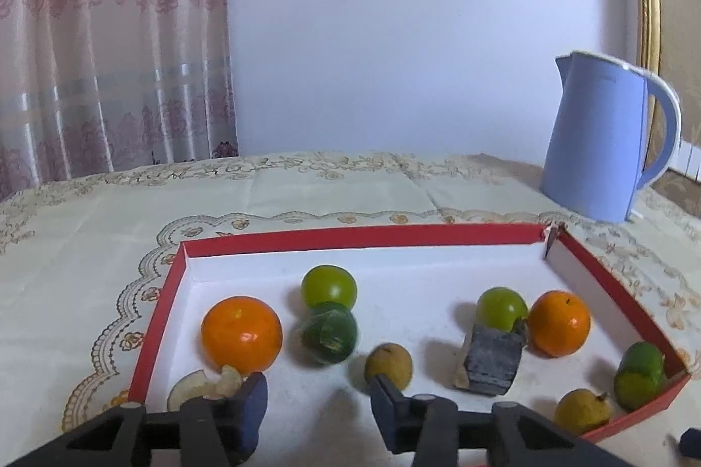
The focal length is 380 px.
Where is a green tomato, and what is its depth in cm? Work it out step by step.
Location: (324, 284)
Edges: (301, 285), (356, 287)
Size in pixels = √((356 − 301)² + (287 − 285)²) = 55 px
True size ≈ 3.2 cm
Distance from the camera = focal length × true size / size in pixels = 380 × 3.2 / 55 = 22.1 cm
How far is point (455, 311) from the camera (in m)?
0.243
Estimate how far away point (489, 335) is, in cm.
17.6
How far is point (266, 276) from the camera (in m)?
0.269
